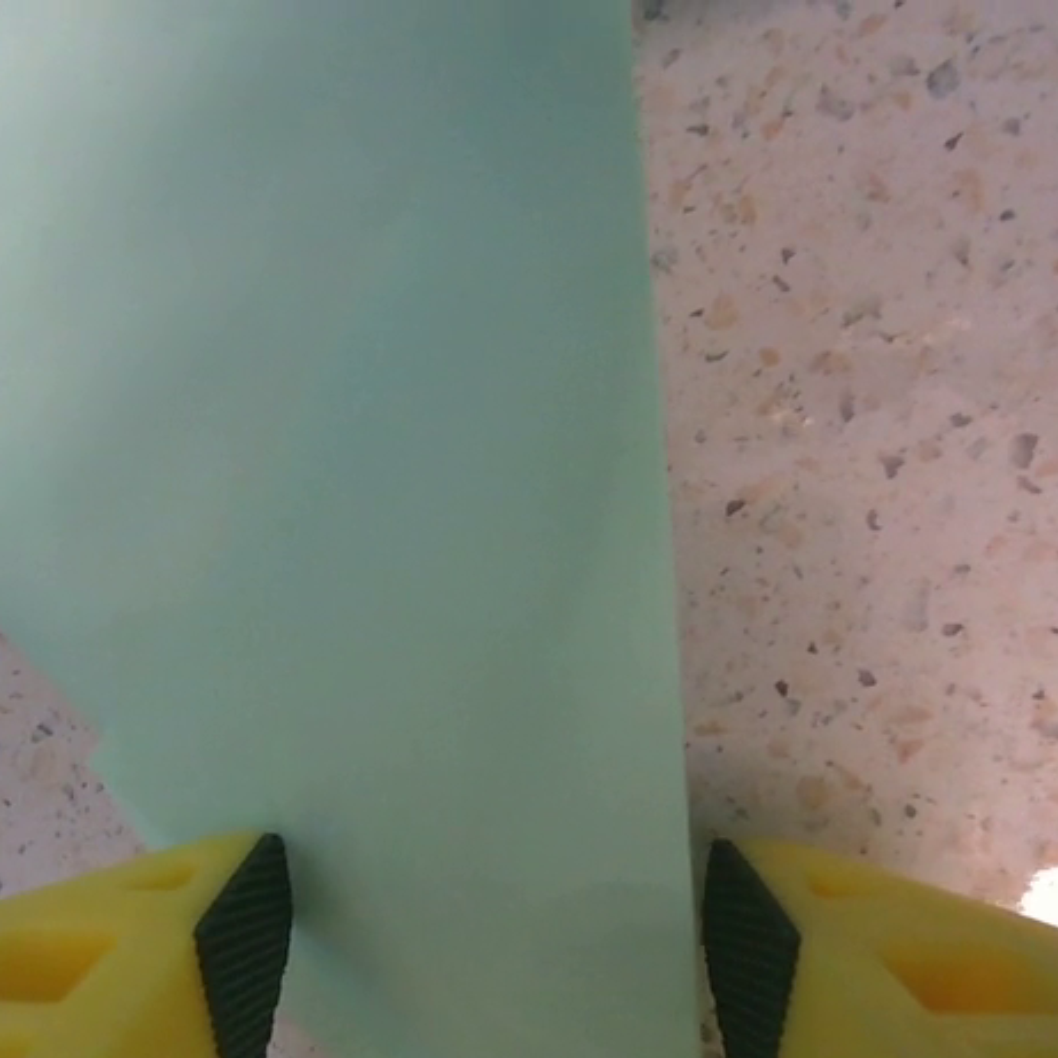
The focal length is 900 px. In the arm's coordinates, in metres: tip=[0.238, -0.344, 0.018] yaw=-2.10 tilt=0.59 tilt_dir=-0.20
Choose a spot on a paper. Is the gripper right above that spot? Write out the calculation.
Paper: at (327, 460)
Spot straight below the gripper: (508, 862)
Error right in the picture ≈ -0.021 m
Error up in the picture ≈ 0.046 m
Picture right, in the arm's axes = (cos(yaw), sin(yaw)) = (cos(-2.10), sin(-2.10)) = (-0.505, -0.863)
Picture up, in the arm's axes = (-sin(yaw), cos(yaw)) = (0.863, -0.505)
Move = error right × picture right + error up × picture up = -0.021 × (-0.505, -0.863) + 0.046 × (0.863, -0.505) = (0.050, -0.005) m
Goal = tip + move = (0.238, -0.344) + (0.050, -0.005) = (0.288, -0.349) m
Length of the move = √(0.050² + (-0.005)²) = 0.050 m
Lined up (within 0.02 m)? 0.050 ≥ 0.02, so no
